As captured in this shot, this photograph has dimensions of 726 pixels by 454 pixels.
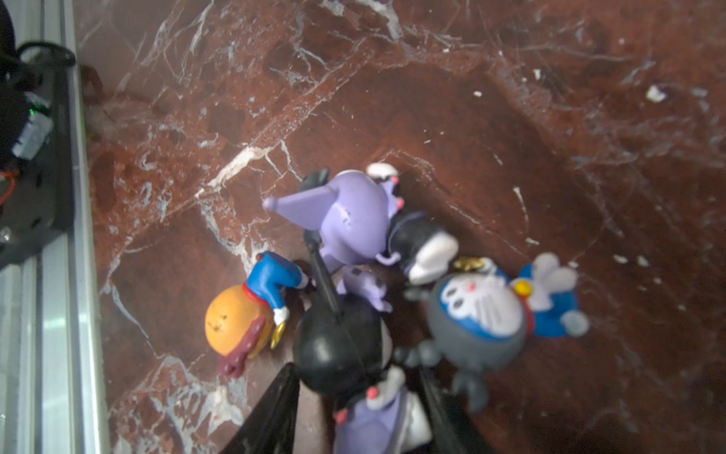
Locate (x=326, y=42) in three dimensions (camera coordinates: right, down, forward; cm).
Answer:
(-1.7, -10.8, 15.9)

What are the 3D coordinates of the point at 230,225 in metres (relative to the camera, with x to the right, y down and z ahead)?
(-0.068, -0.002, 0.143)

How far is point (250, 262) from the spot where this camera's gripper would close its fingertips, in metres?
0.074

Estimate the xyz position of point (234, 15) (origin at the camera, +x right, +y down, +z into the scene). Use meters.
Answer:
(-0.089, -0.150, 0.192)

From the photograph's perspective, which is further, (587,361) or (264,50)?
(264,50)

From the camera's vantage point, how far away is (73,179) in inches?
7.60

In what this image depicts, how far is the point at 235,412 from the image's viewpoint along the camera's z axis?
115 millimetres

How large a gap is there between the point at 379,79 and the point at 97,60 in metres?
0.272

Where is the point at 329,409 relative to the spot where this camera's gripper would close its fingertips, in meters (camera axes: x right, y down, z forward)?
(-0.009, 0.019, 0.010)

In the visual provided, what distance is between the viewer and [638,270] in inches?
3.51

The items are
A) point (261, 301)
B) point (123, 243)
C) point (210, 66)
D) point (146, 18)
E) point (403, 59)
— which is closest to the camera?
point (261, 301)

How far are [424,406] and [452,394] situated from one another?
12 mm

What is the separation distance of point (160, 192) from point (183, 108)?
6.0 centimetres

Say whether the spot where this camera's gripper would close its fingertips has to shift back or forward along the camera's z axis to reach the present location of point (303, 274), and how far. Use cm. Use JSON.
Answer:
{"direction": "forward", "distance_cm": 2.1}

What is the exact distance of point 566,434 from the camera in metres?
0.083

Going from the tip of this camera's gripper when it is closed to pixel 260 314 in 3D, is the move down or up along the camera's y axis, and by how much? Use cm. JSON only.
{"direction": "up", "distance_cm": 1.9}

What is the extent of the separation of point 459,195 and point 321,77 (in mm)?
104

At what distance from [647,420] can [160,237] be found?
8.97 inches

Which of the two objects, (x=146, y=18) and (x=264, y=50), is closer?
(x=264, y=50)

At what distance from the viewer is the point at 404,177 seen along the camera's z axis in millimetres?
122

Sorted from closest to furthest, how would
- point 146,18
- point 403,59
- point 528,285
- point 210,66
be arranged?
point 528,285 → point 403,59 → point 210,66 → point 146,18

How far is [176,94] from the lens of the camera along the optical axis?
18.7 centimetres

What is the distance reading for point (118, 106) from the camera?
0.668 ft

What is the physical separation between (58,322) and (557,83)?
303 mm

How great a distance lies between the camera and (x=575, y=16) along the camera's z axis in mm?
119

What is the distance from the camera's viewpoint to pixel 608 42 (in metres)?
0.112

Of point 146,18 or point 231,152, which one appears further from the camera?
point 146,18
